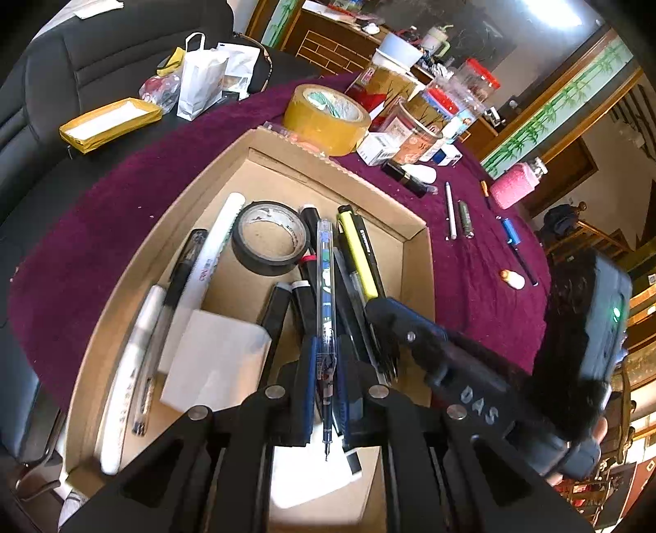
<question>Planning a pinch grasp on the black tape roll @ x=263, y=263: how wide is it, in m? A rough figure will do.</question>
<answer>0.06</answer>
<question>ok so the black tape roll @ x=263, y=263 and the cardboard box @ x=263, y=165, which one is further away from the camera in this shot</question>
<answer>cardboard box</answer>
